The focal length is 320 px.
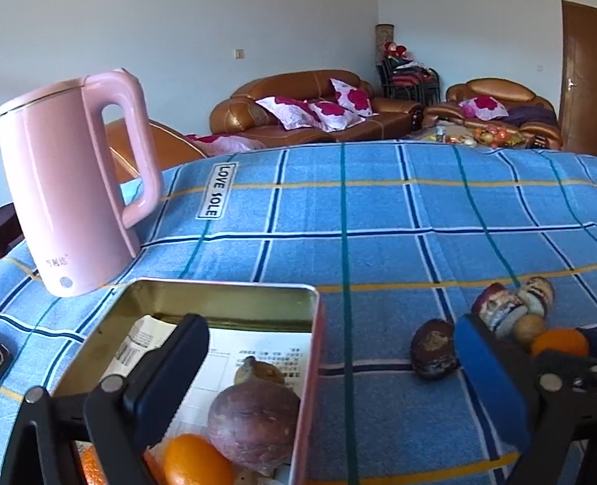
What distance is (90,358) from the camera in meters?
0.17

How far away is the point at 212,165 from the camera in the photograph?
0.42 meters

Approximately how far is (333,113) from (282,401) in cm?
258.6

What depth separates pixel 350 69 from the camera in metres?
3.47

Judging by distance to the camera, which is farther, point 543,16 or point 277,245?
point 543,16

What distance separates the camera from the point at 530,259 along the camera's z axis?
0.25 metres

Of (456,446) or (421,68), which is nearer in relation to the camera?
(456,446)

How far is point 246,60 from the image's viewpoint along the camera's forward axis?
8.089 feet

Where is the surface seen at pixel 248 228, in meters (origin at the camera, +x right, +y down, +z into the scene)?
(-0.055, -0.015, 0.342)

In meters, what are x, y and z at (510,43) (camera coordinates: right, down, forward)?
(2.578, -2.480, 2.673)

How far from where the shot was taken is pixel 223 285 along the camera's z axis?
0.679 feet

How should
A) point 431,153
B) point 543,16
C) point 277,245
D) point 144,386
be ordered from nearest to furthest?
point 144,386, point 277,245, point 431,153, point 543,16

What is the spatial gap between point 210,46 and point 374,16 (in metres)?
2.74

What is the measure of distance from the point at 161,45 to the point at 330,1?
86.52 inches

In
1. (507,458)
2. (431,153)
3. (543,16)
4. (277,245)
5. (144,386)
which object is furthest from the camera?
(543,16)

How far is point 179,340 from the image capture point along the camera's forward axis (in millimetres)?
93

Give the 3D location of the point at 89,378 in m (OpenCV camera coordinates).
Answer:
(-0.140, 0.090, 0.161)

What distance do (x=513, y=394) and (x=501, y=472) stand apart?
0.11 metres

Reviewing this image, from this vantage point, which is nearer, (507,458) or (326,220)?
(507,458)

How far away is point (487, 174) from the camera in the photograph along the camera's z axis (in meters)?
0.35

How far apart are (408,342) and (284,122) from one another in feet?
7.12

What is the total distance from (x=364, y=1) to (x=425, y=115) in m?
2.00

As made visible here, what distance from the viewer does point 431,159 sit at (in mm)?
376
